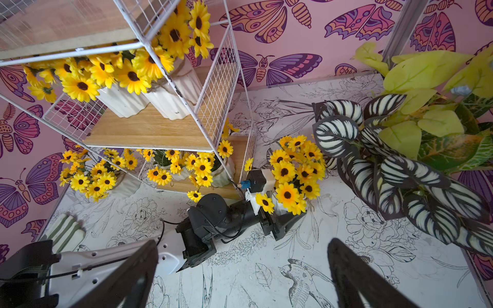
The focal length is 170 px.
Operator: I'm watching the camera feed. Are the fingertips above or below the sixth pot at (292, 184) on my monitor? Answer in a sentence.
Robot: The fingertips appear below the sixth pot at (292, 184) in the image.
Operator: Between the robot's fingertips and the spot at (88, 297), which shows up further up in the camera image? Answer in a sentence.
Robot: In the camera image, the robot's fingertips appear further up.
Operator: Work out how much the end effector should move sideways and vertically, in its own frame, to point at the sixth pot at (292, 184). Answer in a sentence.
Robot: It's 8.2cm to the right and 8.7cm down.
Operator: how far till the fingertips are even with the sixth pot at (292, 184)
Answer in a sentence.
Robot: That'd be 17.4cm.
